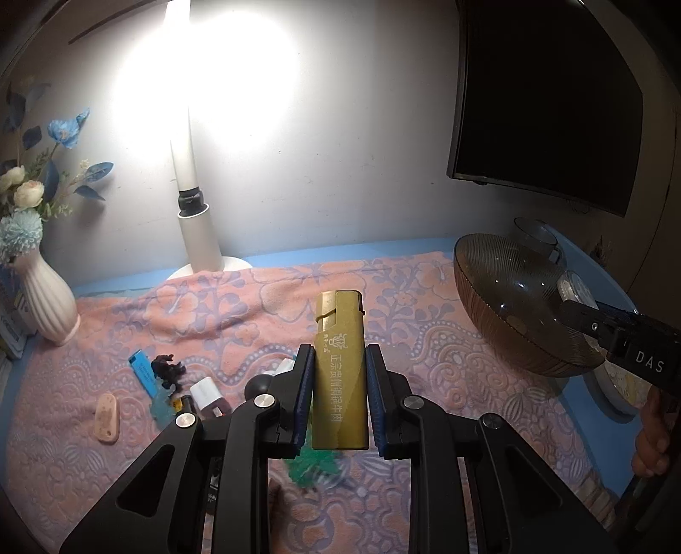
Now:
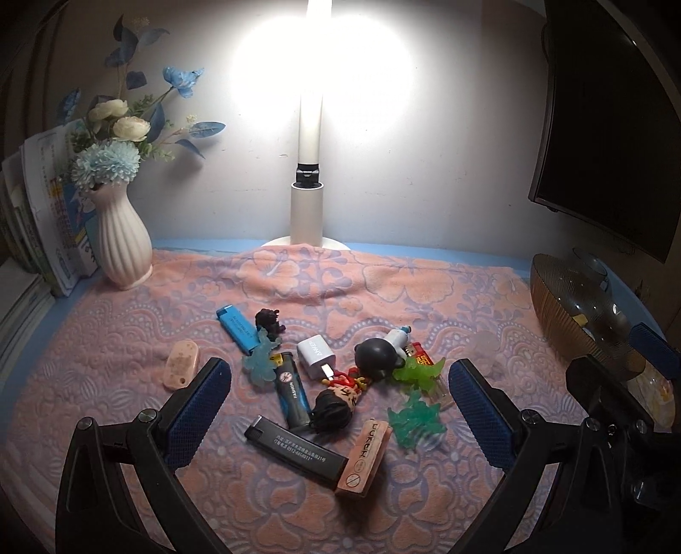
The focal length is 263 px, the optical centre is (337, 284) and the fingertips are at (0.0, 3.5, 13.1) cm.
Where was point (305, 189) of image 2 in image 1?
[190, 217]
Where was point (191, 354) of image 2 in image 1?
[111, 406]
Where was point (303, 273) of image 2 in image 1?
[201, 305]
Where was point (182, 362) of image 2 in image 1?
[106, 415]
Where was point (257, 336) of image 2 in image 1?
[156, 384]
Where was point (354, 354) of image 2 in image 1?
[245, 392]
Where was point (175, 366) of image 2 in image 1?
[101, 419]
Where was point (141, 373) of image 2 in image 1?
[81, 429]
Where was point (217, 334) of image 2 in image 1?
[132, 382]
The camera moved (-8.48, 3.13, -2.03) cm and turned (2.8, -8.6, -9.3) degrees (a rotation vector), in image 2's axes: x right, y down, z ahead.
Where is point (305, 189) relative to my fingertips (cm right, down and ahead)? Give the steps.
In image 1: (190, 217)
Lens distortion: too large to triangulate
Depth by eye ≈ 33.3 cm
Right of the camera ≈ -4.3 cm
Down from the camera ≈ -12.6 cm
Offset = (right, down, depth) - fingertips = (-4.3, -12.6, 33.3) - (0.0, 3.5, 13.1) = (-4.3, -16.1, 20.2) cm
Between the fingers? no
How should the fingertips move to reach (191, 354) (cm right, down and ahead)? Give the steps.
In image 1: (111, 406)
Lens distortion: too large to triangulate
Depth by eye ≈ 22.7 cm
Right of the camera ≈ -14.6 cm
Down from the camera ≈ 6.9 cm
Offset = (right, down, depth) - fingertips = (-14.6, 6.9, 22.7) - (0.0, 3.5, 13.1) = (-14.6, 3.4, 9.6) cm
Between the fingers? no
